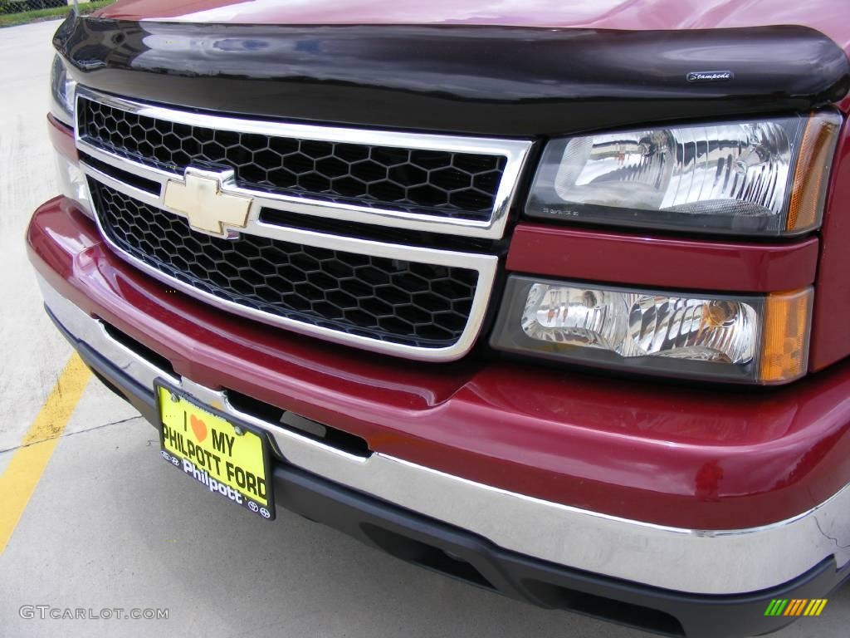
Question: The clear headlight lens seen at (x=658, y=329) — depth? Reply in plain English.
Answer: I'd estimate 5.7 feet.

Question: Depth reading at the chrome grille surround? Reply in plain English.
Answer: I'd estimate 6.2 feet.

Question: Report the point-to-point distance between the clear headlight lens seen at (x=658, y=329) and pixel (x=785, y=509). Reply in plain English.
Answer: 1.0 feet or so.

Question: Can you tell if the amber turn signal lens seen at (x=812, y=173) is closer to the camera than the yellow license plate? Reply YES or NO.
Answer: YES

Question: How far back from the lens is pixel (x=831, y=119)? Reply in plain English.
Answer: The depth is 5.4 feet.

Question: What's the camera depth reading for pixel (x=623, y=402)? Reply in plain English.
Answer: About 5.8 feet from the camera.

